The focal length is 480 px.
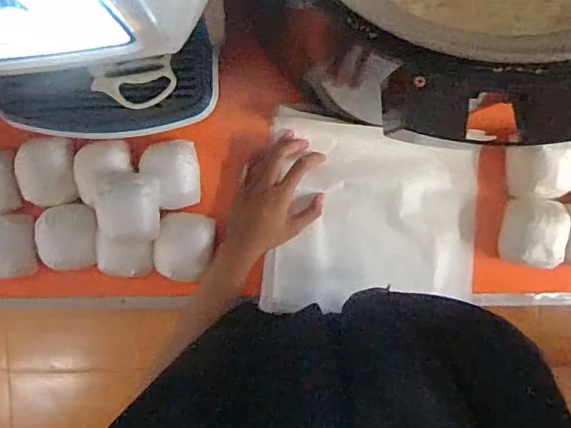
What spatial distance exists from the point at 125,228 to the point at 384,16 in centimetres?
36.9

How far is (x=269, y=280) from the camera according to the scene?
25.15 inches

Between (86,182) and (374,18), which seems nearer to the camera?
(374,18)

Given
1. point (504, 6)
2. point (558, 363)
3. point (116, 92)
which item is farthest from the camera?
point (558, 363)

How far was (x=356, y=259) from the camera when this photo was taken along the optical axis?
0.642 m

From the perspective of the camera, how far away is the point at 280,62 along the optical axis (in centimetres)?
59.1

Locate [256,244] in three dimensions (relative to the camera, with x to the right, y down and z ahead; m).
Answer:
(-0.037, 0.038, 0.601)

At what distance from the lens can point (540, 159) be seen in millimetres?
602

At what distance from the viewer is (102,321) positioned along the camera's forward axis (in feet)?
4.551

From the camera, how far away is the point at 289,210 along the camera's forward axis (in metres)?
0.613

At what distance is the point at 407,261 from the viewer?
0.647m

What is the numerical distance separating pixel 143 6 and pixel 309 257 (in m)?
0.488

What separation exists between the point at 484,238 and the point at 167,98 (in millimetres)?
529

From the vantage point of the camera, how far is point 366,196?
639mm

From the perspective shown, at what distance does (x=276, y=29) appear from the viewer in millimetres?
572

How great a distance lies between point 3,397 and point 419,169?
63.41 inches

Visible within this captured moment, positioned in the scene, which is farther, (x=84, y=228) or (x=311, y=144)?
(x=311, y=144)

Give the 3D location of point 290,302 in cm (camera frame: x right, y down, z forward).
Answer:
(0.5, 11.6, 63.7)

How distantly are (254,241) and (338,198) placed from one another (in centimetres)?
12.6

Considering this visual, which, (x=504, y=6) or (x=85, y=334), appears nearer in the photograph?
(x=504, y=6)

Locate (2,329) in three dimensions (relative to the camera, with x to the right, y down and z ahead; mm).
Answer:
(-879, 360, 1434)

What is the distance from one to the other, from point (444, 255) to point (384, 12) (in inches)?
15.87

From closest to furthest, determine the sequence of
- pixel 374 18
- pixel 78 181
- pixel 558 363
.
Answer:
pixel 374 18, pixel 78 181, pixel 558 363
